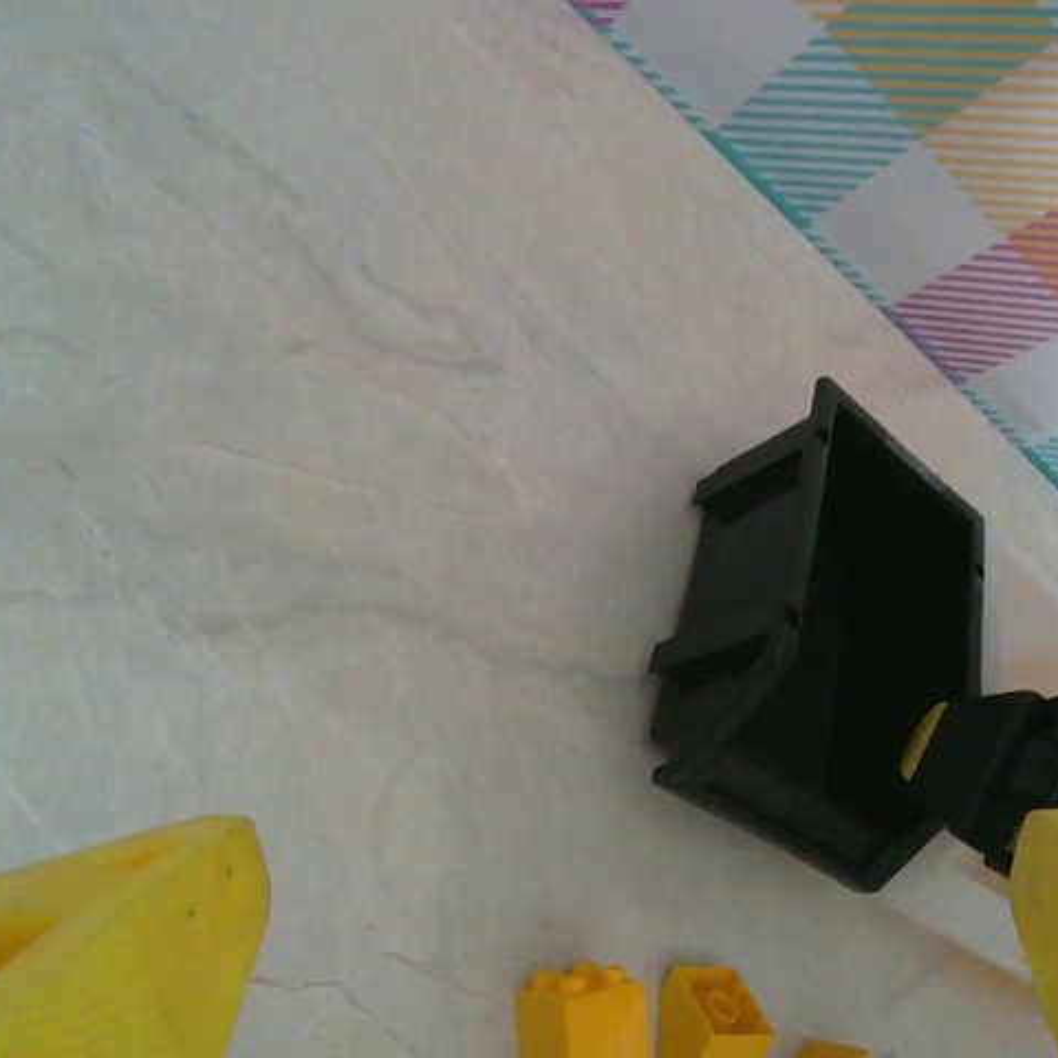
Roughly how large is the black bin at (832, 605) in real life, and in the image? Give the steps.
Physical span ≈ 18.3 cm
Edge pixels: (773, 839), (879, 429)
Apparent span = √((879 - 773)² + (839 - 429)²) = 423 px
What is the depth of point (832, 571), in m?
0.436
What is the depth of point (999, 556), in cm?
57.8
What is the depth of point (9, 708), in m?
0.231
